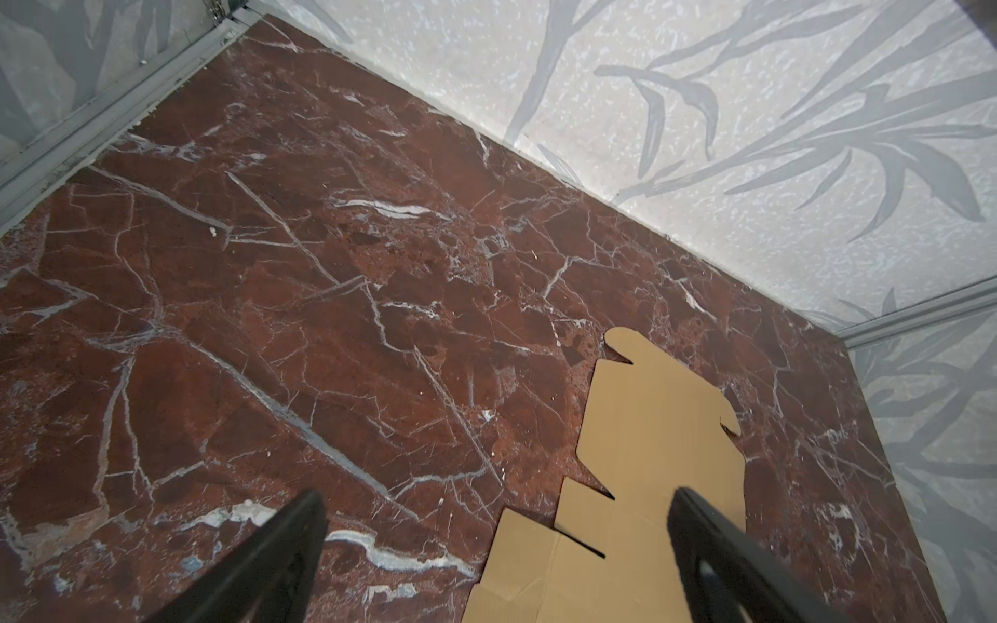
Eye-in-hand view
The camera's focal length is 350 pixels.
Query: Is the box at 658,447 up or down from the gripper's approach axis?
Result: down
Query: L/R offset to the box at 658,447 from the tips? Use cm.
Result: right 18.4
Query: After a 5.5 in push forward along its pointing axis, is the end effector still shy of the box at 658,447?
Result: yes
